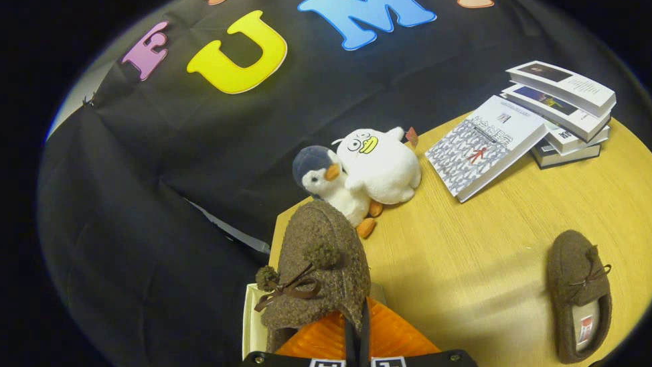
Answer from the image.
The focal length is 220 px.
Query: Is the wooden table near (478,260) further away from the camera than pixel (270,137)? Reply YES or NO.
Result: NO.
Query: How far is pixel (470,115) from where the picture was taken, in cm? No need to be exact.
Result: 42 cm.
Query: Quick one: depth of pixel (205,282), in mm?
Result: 711 mm.
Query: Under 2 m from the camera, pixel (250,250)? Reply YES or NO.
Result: YES.
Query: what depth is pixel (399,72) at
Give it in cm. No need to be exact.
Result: 58 cm.
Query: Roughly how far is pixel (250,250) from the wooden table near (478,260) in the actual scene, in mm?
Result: 958 mm.
